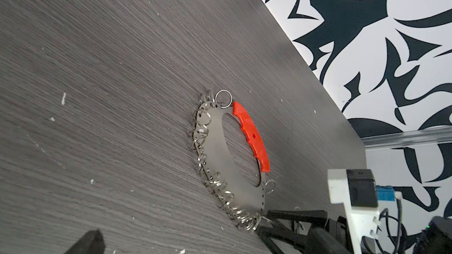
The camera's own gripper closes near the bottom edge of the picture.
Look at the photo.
* **gripper advance to level with the red grip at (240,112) (mm):** 250
* **the red grip L/R of the jaws:** right
